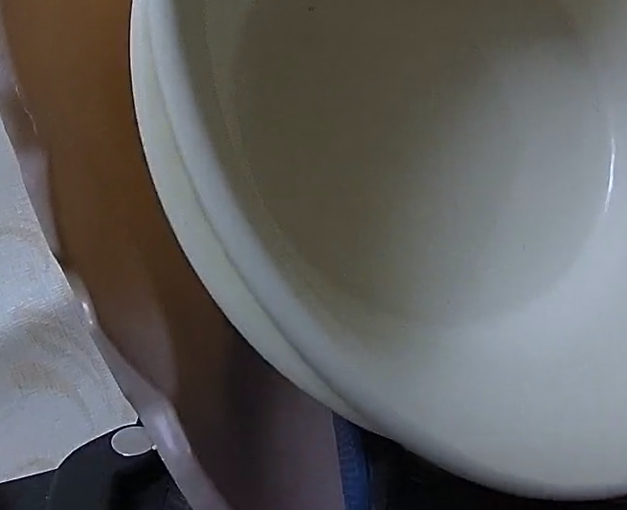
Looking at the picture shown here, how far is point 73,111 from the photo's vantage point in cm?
6.2

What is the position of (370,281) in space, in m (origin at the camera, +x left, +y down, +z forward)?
(-0.009, 0.004, 0.095)

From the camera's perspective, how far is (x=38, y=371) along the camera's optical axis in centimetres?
11.7

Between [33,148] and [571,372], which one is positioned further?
[571,372]

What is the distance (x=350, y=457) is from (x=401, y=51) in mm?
68

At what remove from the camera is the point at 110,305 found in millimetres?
68

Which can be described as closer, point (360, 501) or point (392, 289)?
point (360, 501)

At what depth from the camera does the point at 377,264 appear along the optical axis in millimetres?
96

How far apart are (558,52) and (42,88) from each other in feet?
0.324

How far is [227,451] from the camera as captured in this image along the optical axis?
0.074 m

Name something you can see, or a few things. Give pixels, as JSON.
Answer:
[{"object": "tray", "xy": [95, 208]}]

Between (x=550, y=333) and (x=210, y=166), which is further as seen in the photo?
(x=550, y=333)

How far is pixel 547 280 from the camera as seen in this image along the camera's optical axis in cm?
10.6

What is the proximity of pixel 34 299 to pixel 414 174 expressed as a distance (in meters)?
0.082

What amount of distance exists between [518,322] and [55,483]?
0.079m

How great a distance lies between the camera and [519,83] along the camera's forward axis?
0.353 ft

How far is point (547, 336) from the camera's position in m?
0.097

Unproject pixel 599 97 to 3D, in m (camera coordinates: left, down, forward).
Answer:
(-0.061, -0.032, 0.112)
